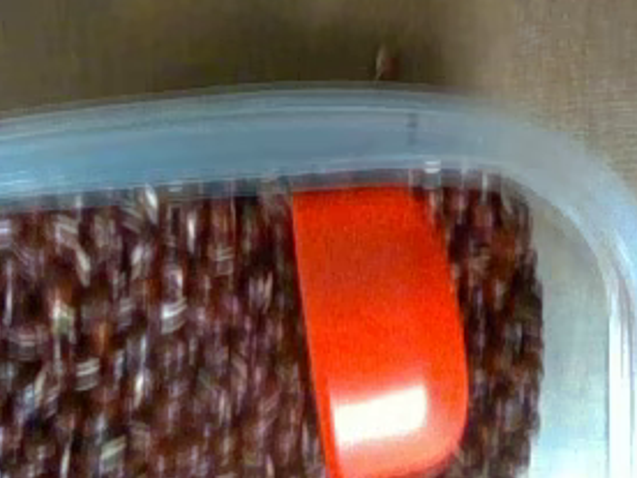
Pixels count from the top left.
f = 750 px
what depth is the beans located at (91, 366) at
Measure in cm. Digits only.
14.8
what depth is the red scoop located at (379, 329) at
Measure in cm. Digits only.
13.3
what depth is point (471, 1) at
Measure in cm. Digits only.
17.7
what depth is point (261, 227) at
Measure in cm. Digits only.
14.9
